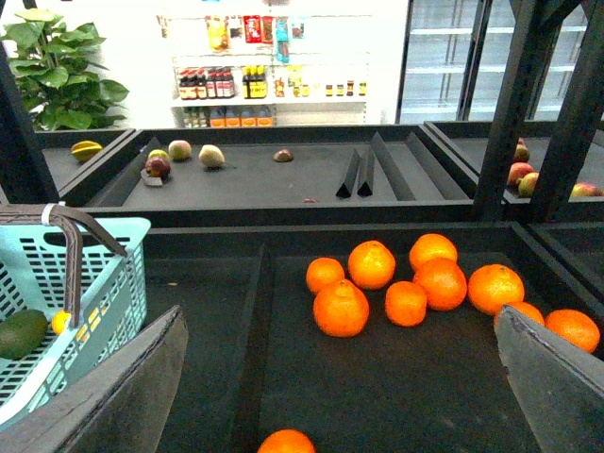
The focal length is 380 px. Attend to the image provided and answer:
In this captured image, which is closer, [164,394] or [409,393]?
[164,394]

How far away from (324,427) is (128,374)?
509 millimetres

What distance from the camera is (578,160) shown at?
2.542ft

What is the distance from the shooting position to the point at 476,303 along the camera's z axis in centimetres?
67.4

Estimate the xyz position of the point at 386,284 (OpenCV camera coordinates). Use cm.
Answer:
(16.9, 10.8, 75.6)

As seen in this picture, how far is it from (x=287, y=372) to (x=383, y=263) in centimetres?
27.5

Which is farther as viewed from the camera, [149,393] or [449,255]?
[449,255]

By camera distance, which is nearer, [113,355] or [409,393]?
[113,355]

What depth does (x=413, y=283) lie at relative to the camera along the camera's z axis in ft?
2.220

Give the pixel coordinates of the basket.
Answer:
[86, 312]

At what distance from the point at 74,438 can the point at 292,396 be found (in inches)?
21.32

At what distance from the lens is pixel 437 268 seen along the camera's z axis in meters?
0.687

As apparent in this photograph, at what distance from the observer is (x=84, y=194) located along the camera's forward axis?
1075mm

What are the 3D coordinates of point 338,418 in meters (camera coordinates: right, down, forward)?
(0.050, 0.264, 0.526)

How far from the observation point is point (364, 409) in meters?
0.537

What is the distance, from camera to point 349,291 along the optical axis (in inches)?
25.23

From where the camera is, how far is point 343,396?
21.85 inches

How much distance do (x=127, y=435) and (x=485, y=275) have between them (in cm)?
69.9
